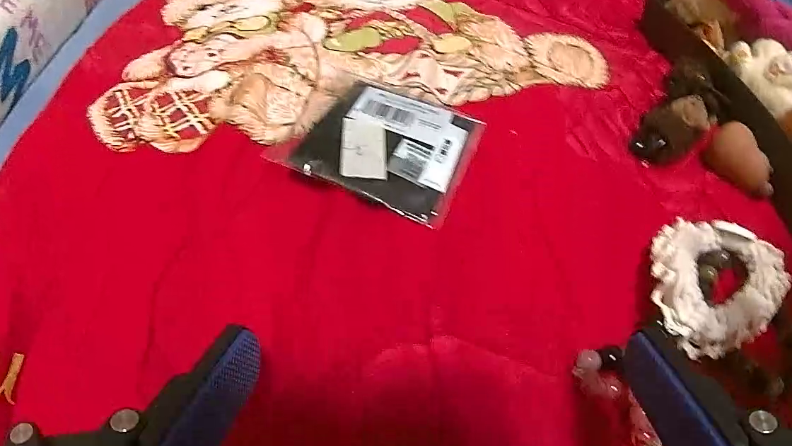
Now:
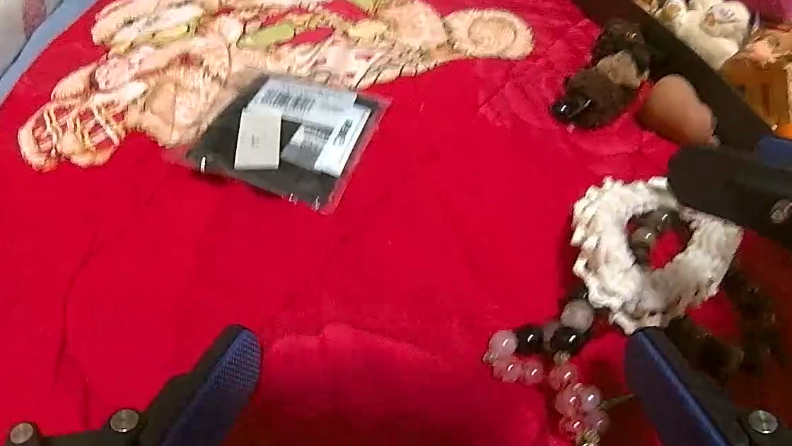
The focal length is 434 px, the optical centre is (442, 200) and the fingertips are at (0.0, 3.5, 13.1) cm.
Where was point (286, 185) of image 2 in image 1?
[392, 196]
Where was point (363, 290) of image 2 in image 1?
[467, 305]
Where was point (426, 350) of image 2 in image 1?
[525, 364]
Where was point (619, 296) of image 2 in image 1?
[688, 326]
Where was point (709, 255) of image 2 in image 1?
[762, 296]
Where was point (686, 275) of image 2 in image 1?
[743, 312]
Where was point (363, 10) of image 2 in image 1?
[445, 23]
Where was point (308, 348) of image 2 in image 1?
[418, 357]
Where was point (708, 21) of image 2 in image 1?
[772, 71]
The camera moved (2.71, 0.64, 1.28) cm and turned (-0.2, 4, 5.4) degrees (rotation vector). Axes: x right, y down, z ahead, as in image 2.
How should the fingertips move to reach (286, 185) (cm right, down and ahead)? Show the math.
In image 1: (392, 196)
Lens distortion: too large to triangulate
Depth by eye ≈ 15.4 cm
Right of the camera ≈ -5.8 cm
Down from the camera ≈ -0.6 cm
Offset = (right, down, depth) − fingertips = (-5.8, -0.6, 15.4) − (0.0, 3.5, 13.1) = (-5.8, -4.1, 2.3) cm
Between the fingers? no
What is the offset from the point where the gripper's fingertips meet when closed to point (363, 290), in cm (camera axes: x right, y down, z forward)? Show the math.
In image 1: (467, 305)
Lens distortion: small
With the camera's turn undone = (467, 305) rotated by (0.2, -4, -5.4) degrees = (446, 302)
Parallax in x = 446 − 363 = 83 px
Pixels from centre = 446 − 442 = 4 px
Depth = (focal length × move right − pixels from centre × move ahead) ÷ parallax = (434 × 2.71 − 4 × 1.28) ÷ 83 = (1176.14 − 5.12) ÷ 83 = 1171.02 ÷ 83 = 14.1 cm
Right of the camera = (x − centre x) × depth ÷ focal length = (363 − 442) × 14.1 ÷ 434 = -2.6 cm
Down from the camera = (y − centre y) × depth ÷ focal length = (290 − 200) × 14.1 ÷ 434 = 2.9 cm
Offset = (right, down, depth) − fingertips = (-2.6, 2.9, 14.1) − (0.0, 3.5, 13.1) = (-2.6, -0.6, 1.0) cm
Between the fingers? maybe
